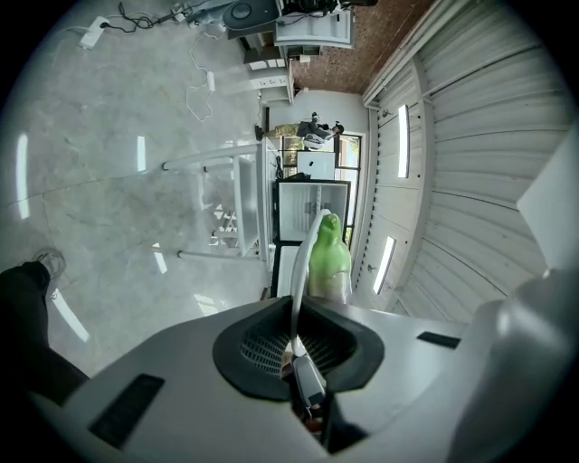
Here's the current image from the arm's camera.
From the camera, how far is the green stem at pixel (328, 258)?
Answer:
0.10 metres
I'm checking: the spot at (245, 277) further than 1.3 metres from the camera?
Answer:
yes
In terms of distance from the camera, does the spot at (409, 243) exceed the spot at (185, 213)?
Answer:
yes
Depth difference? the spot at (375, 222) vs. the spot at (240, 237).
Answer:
2.40 metres
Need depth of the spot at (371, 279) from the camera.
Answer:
3.28 metres
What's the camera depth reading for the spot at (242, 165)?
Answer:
0.84 metres
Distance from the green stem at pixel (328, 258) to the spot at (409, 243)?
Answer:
2.58 metres
